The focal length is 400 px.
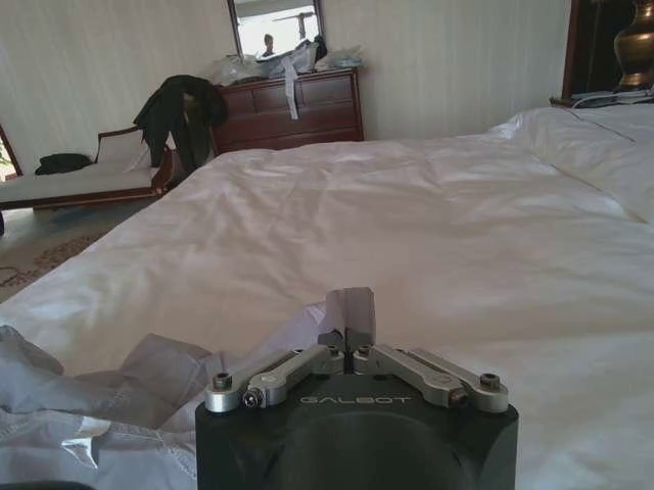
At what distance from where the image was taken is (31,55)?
341.3 centimetres

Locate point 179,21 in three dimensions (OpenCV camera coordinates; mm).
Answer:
(-1154, -1831, 3203)

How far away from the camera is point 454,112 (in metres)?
3.298

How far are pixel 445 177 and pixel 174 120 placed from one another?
7.393 feet

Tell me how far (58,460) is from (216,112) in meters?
2.936

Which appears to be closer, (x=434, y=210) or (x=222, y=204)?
(x=434, y=210)

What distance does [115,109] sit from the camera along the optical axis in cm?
353.7

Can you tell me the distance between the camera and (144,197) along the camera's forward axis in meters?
3.073

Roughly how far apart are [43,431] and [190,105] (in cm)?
283.7

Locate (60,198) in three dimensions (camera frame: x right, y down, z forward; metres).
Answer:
(-2.066, -0.390, 3.133)

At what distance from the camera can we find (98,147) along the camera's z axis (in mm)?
3678

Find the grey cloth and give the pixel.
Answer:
(291,341)

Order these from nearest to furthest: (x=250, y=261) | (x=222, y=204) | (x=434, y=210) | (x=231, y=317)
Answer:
(x=231, y=317), (x=250, y=261), (x=434, y=210), (x=222, y=204)

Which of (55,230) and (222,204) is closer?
(222,204)

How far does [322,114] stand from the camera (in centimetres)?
292.9

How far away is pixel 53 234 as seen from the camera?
316.2cm

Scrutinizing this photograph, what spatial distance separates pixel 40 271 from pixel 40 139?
191.2 cm

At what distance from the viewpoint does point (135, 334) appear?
51.9cm
